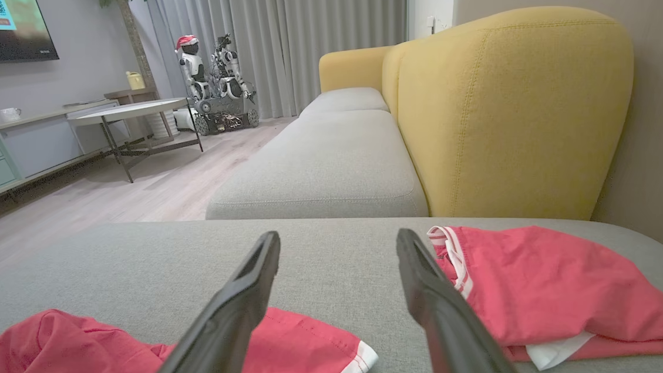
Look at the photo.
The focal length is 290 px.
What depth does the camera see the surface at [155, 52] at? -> 350.4 centimeters.
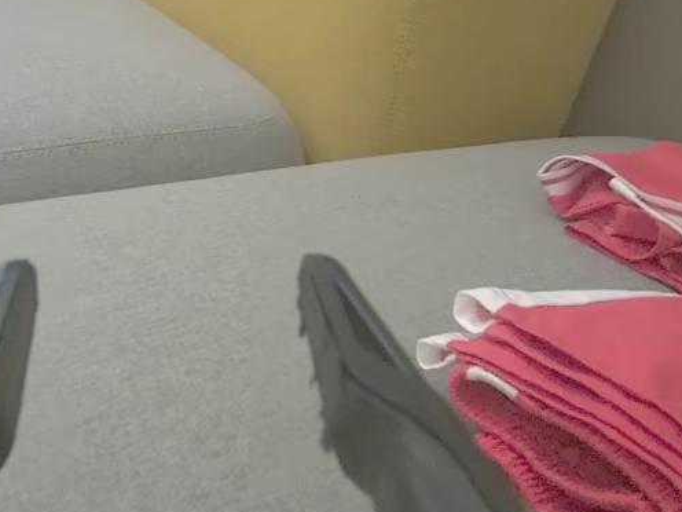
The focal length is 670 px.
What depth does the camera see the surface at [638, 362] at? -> 27.7 centimeters.
